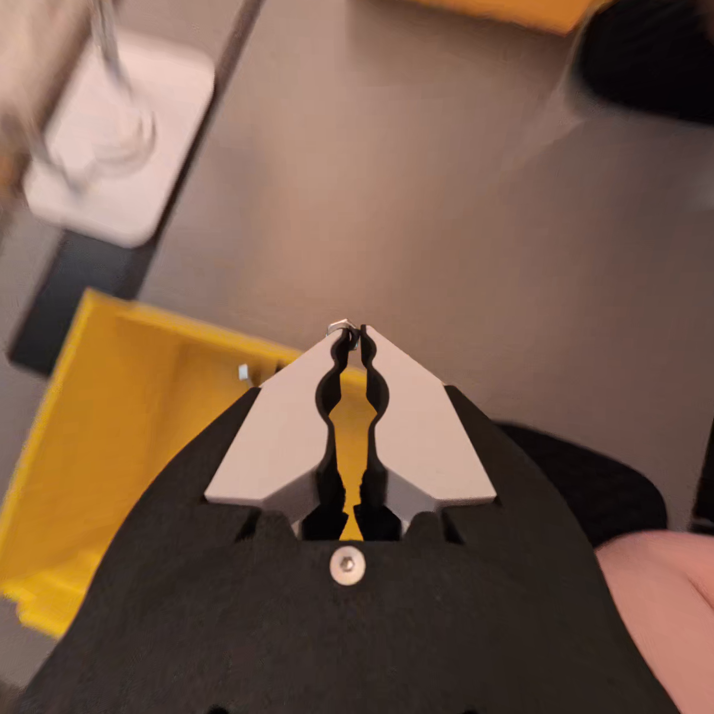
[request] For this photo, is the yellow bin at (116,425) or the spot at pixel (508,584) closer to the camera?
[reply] the spot at pixel (508,584)
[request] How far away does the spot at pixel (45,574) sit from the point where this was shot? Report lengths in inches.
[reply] approx. 9 inches
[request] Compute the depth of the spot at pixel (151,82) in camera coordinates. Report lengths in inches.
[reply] approx. 14 inches
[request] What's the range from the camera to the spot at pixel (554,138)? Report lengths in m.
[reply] approx. 0.32 metres
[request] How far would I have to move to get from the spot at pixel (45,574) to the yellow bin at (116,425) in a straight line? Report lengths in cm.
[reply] approx. 11 centimetres
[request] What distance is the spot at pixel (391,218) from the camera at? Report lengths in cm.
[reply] approx. 32 centimetres
